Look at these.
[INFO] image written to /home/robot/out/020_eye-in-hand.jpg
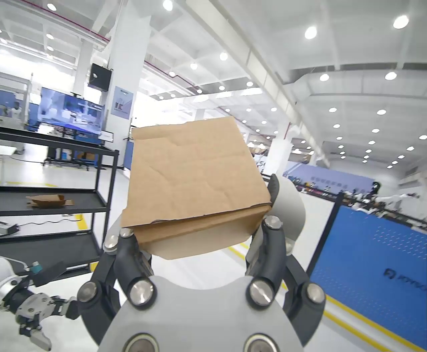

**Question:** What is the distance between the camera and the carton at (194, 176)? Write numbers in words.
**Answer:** Ten centimetres

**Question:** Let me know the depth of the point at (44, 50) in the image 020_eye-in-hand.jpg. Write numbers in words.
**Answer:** Three hundred forty-three centimetres

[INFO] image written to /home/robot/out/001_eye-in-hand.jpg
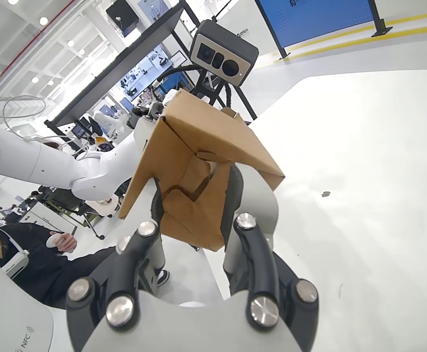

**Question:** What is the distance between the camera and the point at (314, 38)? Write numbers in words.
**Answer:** Two hundred sixty-three centimetres

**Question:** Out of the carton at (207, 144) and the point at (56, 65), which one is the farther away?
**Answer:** The point at (56, 65)

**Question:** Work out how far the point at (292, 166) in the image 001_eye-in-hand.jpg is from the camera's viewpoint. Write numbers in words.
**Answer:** Forty-three centimetres

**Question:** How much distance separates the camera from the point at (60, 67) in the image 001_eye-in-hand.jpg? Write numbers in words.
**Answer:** Four hundred centimetres

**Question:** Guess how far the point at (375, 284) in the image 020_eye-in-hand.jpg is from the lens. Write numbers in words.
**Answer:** One hundred twenty-six centimetres

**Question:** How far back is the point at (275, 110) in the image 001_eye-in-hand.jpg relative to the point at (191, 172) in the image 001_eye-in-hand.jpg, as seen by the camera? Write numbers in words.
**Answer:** Fifty centimetres

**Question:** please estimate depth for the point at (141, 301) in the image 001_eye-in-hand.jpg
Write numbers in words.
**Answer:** Six centimetres

